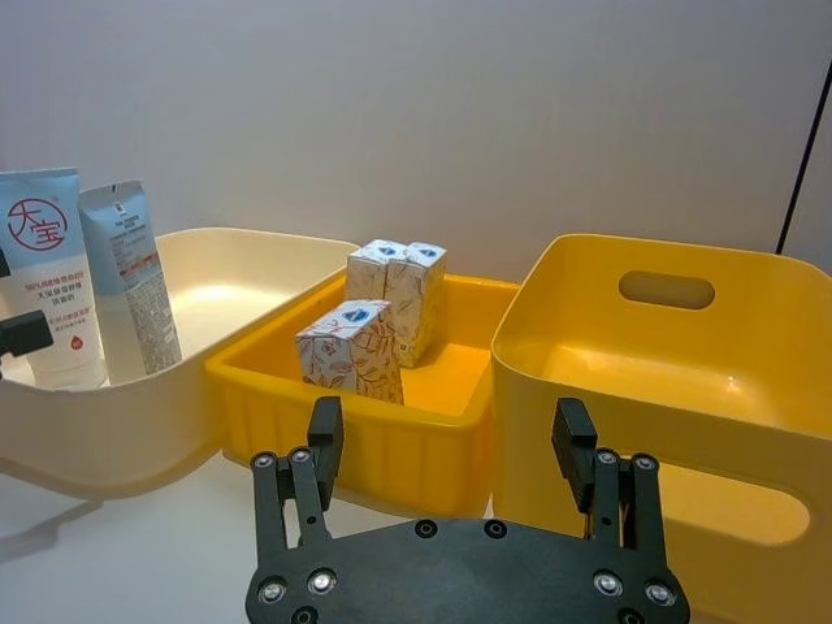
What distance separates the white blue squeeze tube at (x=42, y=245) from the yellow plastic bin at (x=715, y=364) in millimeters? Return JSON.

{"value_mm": 565}

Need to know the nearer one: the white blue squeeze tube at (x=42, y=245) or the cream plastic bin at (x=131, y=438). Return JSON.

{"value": "cream plastic bin"}

